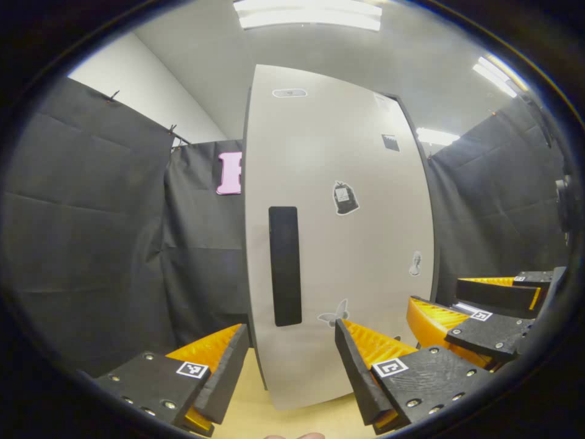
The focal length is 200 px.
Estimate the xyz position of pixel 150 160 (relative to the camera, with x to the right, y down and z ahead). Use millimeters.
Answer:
(-809, -389, 852)

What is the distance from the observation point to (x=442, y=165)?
1104mm

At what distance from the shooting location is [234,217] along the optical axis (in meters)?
0.98

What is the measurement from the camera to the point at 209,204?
0.98 m

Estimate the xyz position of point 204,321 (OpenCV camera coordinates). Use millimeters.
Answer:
(-447, 595, 799)

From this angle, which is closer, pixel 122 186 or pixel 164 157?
pixel 122 186

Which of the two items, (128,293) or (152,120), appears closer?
(128,293)

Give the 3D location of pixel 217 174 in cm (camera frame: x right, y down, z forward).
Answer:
(-43.4, -30.4, 105.4)

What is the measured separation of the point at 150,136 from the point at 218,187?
1.935 ft

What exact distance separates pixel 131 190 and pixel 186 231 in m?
0.40

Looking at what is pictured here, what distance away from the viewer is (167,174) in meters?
1.00

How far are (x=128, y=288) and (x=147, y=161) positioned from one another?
2.520 feet

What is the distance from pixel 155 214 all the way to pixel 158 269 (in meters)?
0.34

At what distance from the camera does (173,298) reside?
2.644 ft

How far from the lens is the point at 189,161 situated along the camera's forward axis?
41.46 inches

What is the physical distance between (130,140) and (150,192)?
36.2 centimetres

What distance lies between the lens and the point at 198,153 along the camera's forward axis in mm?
1079

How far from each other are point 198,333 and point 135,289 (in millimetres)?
423

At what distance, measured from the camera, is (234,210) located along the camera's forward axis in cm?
99.2

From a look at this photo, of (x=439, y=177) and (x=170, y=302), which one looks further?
(x=439, y=177)

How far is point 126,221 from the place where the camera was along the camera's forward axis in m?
0.67
